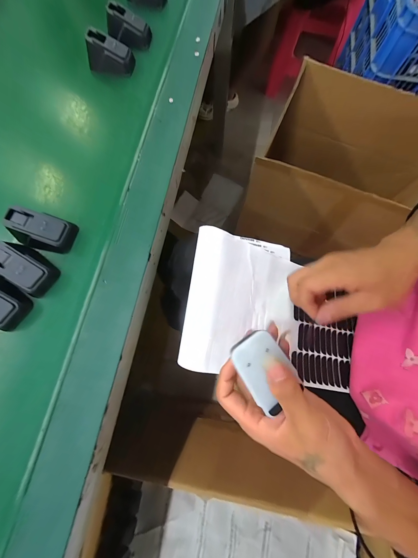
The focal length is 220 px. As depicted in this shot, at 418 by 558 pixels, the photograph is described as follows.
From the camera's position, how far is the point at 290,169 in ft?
1.692

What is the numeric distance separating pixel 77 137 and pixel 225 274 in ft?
3.888

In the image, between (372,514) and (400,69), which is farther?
(400,69)

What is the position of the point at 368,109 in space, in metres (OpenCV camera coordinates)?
(0.438, -0.464, 0.615)

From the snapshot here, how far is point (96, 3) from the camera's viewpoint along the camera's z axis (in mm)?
706

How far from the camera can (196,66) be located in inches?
15.15

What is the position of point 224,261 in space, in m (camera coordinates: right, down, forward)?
(0.019, -0.022, 0.284)

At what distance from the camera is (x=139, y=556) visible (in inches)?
18.66

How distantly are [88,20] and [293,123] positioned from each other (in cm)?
74.6

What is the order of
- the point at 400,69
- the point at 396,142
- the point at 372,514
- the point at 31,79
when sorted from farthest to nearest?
the point at 31,79, the point at 396,142, the point at 400,69, the point at 372,514

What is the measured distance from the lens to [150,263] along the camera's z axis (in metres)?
0.305

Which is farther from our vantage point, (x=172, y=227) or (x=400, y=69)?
(x=172, y=227)

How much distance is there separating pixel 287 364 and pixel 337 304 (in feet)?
0.334

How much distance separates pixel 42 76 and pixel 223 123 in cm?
69.8

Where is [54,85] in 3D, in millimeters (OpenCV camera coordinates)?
(-598, -748, 871)

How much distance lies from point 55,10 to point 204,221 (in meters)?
0.816

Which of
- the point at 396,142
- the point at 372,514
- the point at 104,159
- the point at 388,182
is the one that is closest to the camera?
the point at 372,514

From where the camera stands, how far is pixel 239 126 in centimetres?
121.6

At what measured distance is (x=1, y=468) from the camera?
891mm

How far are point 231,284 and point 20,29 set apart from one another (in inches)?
43.43

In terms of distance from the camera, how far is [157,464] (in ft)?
1.653

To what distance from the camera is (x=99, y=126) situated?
1.033 metres

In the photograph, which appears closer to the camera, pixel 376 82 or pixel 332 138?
pixel 376 82
